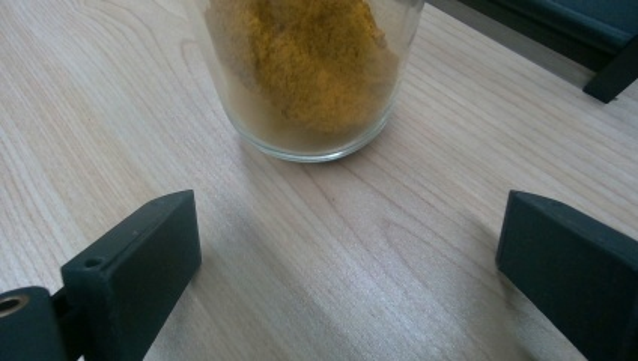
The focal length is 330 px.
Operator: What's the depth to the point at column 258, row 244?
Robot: Roughly 10.6 cm.
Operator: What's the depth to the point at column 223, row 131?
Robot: Roughly 12.8 cm.
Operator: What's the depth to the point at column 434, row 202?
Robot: Roughly 11.3 cm.
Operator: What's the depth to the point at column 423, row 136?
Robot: Roughly 12.6 cm.
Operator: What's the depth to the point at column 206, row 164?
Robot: Roughly 12.1 cm.
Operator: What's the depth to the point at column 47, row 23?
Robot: Roughly 16.1 cm.
